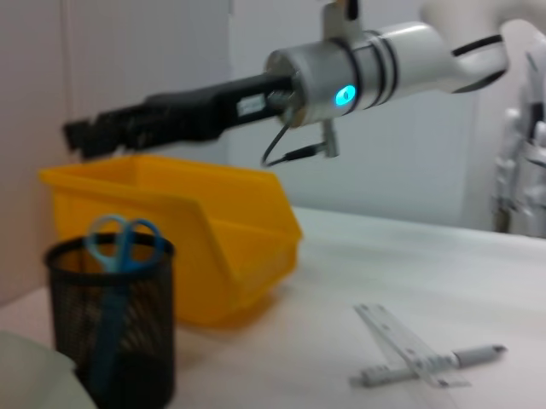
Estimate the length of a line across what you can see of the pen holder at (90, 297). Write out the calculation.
Physical size ≈ 7.3 cm
Edges: (54, 323), (172, 323)
Size in pixels = 172 - 54 = 118 px
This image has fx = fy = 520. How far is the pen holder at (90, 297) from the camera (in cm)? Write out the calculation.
Distance = focal length · physical size / size in pixels = 520 · 7.3 / 118 = 32.2 cm
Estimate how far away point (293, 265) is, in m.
0.525
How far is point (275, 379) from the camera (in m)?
0.392
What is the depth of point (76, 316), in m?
0.313
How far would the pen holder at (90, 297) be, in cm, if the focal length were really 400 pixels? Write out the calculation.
Distance = focal length · physical size / size in pixels = 400 · 7.3 / 118 = 24.7 cm
